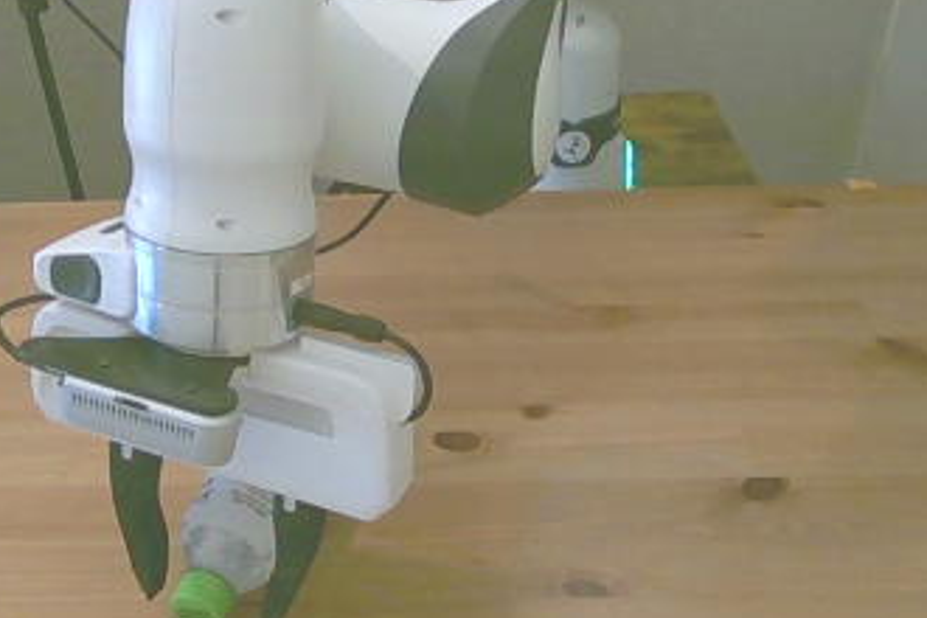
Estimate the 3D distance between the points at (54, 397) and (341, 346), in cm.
16.6
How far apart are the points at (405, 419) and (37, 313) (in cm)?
18.9
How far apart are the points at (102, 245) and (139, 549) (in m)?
0.18
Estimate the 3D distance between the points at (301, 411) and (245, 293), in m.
0.07
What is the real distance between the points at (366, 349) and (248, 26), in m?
0.15
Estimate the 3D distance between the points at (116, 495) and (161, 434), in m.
0.06
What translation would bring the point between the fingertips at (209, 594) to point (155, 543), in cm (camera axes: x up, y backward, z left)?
2.4, -1.3, 3.2
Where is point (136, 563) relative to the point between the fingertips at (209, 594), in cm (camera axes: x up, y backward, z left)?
1.7, 0.1, 3.9
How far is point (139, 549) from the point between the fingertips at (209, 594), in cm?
4.5
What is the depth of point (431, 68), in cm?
49.1
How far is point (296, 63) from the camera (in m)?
0.45
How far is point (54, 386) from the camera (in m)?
0.56
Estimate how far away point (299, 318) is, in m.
0.50
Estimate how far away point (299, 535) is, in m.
0.53
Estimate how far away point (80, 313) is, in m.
0.52
